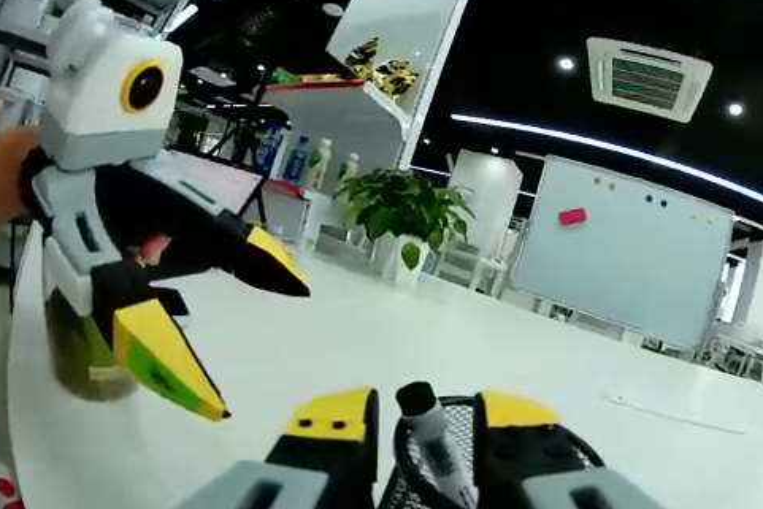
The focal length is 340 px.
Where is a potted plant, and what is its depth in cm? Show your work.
Location: (398, 206)
Edges: (370, 238), (456, 188)
Apparent size = √((456 - 370)² + (238 - 188)²) = 99 px
True size ≈ 26.4 cm
Depth = focal length · true size / apparent size = 340 · 26.4 / 99 = 90.7 cm
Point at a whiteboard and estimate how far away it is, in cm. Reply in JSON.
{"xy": [641, 264], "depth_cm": 112.1}
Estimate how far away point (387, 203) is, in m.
0.865
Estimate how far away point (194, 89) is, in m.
4.944
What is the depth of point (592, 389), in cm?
44.1
